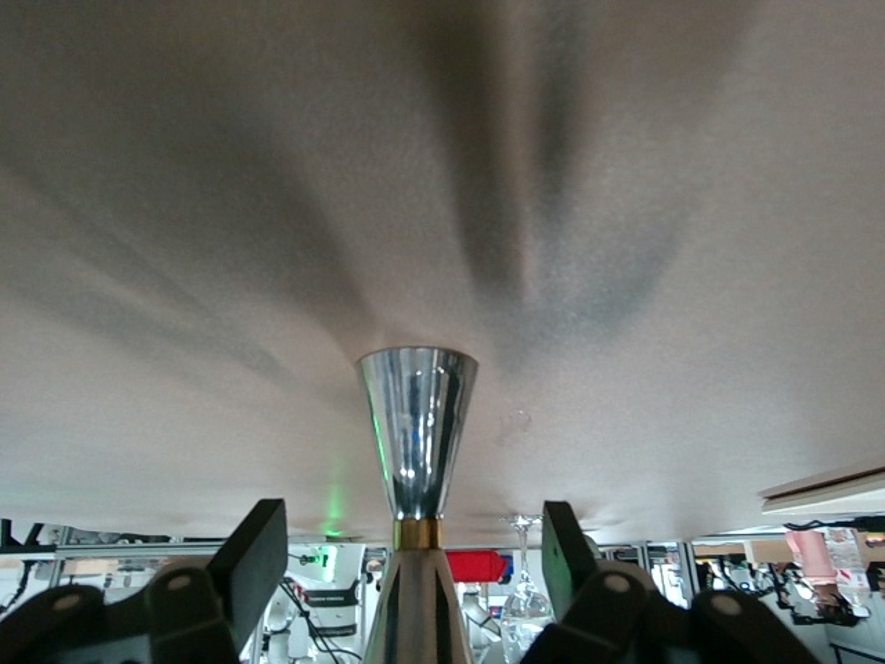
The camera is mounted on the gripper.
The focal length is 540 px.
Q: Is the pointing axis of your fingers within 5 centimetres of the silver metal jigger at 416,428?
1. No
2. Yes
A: 2
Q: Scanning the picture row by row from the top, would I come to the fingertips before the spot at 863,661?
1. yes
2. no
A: 1
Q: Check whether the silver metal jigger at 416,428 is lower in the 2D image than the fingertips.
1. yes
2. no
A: 2
